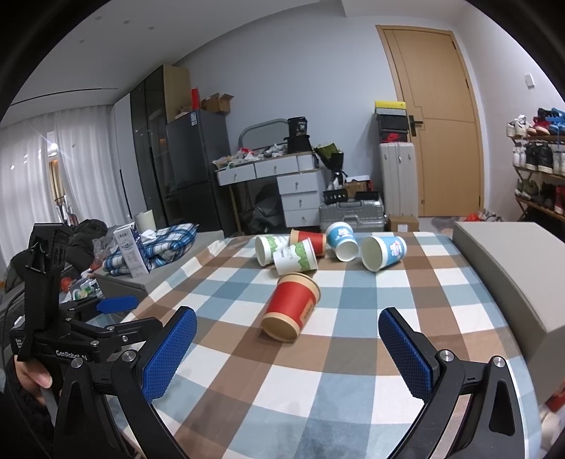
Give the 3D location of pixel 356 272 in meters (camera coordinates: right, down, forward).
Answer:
(0.138, 0.055, 0.428)

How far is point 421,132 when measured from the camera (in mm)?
1607

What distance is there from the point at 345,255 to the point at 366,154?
1.81 meters

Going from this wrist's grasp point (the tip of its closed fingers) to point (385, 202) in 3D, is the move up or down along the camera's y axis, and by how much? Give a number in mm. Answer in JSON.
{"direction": "up", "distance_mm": 378}

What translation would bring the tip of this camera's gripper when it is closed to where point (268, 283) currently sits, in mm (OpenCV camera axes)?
(-44, 42, 314)

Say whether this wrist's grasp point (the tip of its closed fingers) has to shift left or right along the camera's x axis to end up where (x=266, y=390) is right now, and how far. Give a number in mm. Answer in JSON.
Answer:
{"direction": "left", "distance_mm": 27}

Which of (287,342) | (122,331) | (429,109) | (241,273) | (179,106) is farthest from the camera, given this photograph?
(179,106)

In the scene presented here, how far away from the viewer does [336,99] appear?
174.1 cm

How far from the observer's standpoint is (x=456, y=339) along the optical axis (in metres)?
0.21

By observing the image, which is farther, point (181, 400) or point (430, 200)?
point (430, 200)

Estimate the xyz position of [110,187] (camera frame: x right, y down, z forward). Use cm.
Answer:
(-267.9, -87.0, 236.7)

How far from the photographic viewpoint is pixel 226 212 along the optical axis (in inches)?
85.30

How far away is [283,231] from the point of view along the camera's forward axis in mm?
2006

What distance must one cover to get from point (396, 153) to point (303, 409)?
5.541 feet

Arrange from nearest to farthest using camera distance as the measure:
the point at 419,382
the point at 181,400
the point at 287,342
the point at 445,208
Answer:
the point at 419,382 < the point at 181,400 < the point at 287,342 < the point at 445,208

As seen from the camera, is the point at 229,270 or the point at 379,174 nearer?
the point at 229,270

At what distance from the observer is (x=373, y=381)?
19.6 cm

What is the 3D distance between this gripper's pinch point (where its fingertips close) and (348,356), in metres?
0.17

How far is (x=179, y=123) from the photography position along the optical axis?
1.81m

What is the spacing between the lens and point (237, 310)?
0.37 m

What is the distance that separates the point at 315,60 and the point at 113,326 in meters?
2.48

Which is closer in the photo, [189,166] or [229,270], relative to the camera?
[229,270]

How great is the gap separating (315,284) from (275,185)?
1996 millimetres

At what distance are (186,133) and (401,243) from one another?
223.2 cm

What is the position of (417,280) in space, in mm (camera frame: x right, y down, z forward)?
(242, 66, 357)

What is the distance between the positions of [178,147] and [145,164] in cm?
78.2

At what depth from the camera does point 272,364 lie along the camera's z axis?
246mm
